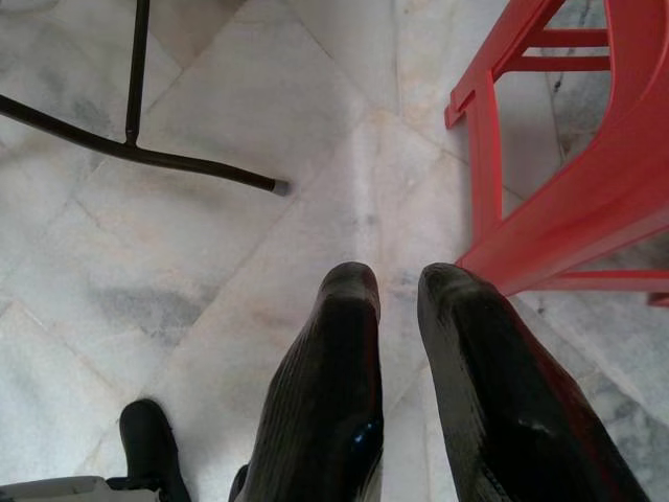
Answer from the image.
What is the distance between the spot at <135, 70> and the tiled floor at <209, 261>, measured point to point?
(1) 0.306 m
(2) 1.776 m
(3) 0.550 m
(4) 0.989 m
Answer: 1
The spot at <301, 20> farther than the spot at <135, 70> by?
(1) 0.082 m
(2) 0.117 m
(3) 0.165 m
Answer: 3
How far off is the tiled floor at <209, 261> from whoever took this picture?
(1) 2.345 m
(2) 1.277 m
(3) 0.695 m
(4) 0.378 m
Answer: 3
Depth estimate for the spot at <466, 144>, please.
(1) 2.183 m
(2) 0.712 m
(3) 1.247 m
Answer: 2
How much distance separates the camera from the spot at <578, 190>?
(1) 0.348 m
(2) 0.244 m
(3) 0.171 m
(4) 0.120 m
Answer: 1
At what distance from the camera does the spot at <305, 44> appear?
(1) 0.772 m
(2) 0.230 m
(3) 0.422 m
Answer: 1
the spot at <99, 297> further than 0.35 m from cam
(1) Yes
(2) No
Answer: 1
